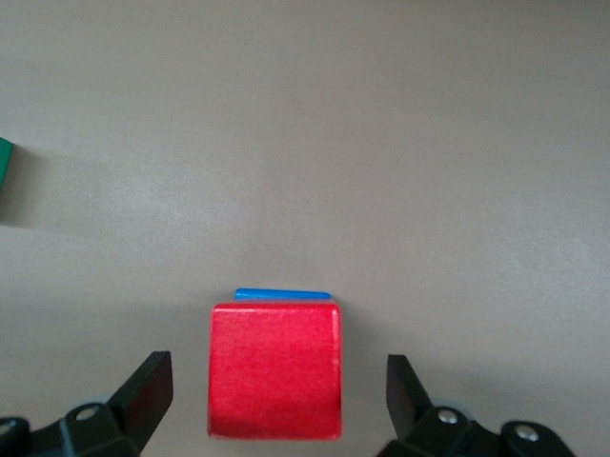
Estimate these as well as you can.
Question: How far would I have to move to get from the red block at column 274, row 372 to the surface at column 426, row 307 in a straight line?
A: 13.3 centimeters B: 26.9 centimeters
Answer: A

Question: For the surface at column 79, row 51 and the red block at column 274, row 372, whose distance to the camera is larger?
A: the red block at column 274, row 372 B: the surface at column 79, row 51
Answer: B

Question: Compute the norm of the vector from the surface at column 79, row 51 to the surface at column 80, row 288.
A: 17.1 centimeters B: 33.5 centimeters
Answer: A

Question: is the surface at column 472, row 273 nearer to camera compared to the surface at column 558, row 438
A: No B: Yes
Answer: A

